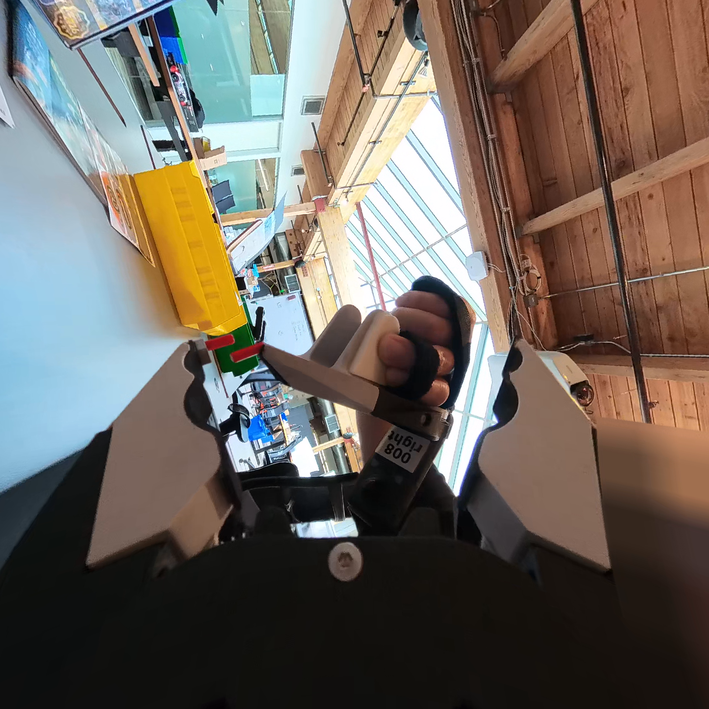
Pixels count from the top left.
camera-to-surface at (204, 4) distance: 3.51m
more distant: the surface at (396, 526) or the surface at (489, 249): the surface at (489, 249)
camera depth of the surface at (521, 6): 2.36m
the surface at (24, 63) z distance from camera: 0.25m
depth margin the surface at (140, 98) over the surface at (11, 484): 4.28m
